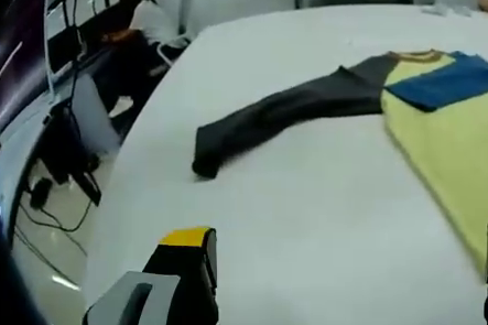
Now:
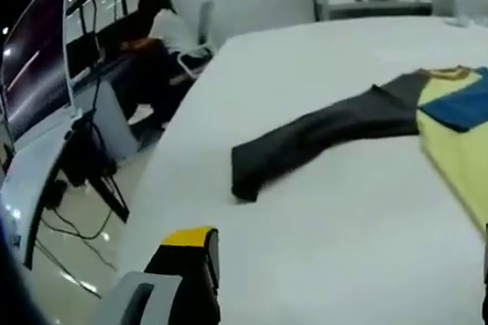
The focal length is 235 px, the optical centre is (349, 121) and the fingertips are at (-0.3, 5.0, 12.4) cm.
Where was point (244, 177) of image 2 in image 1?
[204, 154]
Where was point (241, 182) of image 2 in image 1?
[202, 159]
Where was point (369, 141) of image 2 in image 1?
[330, 120]
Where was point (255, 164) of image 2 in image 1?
[216, 143]
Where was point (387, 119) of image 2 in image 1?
[349, 98]
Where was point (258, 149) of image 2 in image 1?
[221, 128]
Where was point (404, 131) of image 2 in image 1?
[367, 110]
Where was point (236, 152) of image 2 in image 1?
[201, 132]
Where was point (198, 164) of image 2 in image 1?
[165, 145]
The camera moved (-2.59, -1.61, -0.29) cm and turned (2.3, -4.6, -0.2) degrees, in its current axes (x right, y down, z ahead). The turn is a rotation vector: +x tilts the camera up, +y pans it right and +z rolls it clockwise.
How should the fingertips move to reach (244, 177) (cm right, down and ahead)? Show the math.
In image 1: (204, 154)
Lens distortion: too large to triangulate
Estimated depth ~ 23.5 cm
Right of the camera ~ -11.6 cm
Down from the camera ~ 6.1 cm
From the fingertips = (right, down, depth) - fingertips = (-11.6, 6.1, 23.5) - (-0.3, 5.0, 12.4) = (-11.3, 1.1, 11.1) cm
If I closed now, would that point be between the fingertips? no
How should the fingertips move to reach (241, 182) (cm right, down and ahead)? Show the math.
In image 1: (202, 159)
Lens distortion: significant, but it mostly cancels in the depth
Corrected for the turn = (202, 159) rotated by (-2.3, 4.6, 0.2) degrees = (226, 166)
Disparity in y = 166 - 182 = -16 px
Pixels from centre = 166 - 121 = 45 px
Depth = (focal length * move down - pixels from centre * move ahead) / disparity = (235 * (-1.61) - 45 * (-0.29)) / (-16) = (-378.35 - (-13.05)) / (-16) = -365.3 / (-16) = 22.8 cm
Right of the camera ~ -11.6 cm
Down from the camera ~ 6.5 cm
From the fingertips = (right, down, depth) - fingertips = (-11.6, 6.5, 22.8) - (-0.3, 5.0, 12.4) = (-11.3, 1.5, 10.4) cm
If I closed now, would that point be between the fingertips? no
